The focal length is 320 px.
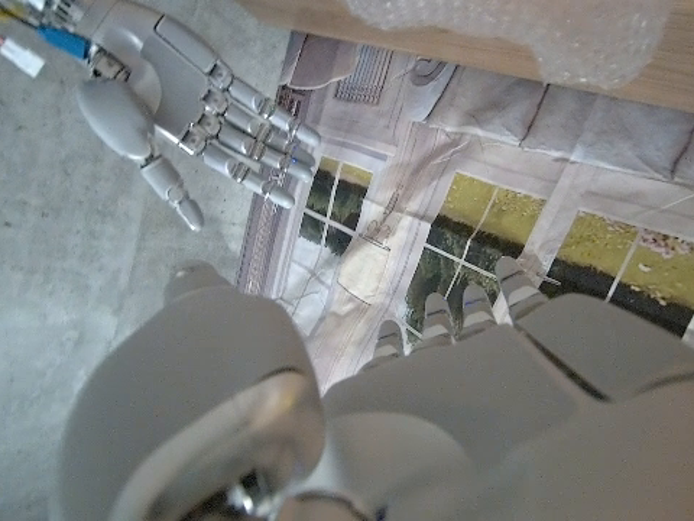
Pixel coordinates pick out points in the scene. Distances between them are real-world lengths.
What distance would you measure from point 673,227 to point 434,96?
0.411m

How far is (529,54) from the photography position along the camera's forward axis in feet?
1.364

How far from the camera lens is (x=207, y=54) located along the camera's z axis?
305 millimetres

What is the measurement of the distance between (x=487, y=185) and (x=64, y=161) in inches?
33.34

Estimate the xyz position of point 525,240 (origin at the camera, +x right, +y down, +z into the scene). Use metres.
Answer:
(0.259, -0.026, 0.443)

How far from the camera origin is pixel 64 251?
0.793 m

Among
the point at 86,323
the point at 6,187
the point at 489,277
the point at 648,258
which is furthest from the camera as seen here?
the point at 86,323

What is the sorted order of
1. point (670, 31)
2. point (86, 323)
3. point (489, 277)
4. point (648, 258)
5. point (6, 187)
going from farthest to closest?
point (86, 323) → point (6, 187) → point (489, 277) → point (648, 258) → point (670, 31)

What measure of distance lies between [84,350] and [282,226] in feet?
1.933

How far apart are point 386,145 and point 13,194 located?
745 millimetres

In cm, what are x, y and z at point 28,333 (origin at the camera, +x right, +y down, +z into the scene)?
(-72.0, 15.4, 80.7)

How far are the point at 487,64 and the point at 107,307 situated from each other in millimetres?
1000

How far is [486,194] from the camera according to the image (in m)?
0.498

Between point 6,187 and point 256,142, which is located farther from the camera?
point 6,187

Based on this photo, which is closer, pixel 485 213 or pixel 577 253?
pixel 577 253

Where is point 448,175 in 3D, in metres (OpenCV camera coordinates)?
(0.178, -0.134, 0.544)

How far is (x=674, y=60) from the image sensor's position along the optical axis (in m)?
0.300

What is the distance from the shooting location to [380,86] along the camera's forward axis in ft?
2.191

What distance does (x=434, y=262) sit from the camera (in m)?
0.532

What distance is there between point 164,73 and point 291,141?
0.116 m

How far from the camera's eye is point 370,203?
67.4 cm

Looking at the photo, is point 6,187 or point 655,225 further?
point 6,187

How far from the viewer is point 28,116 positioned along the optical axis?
26.89 inches
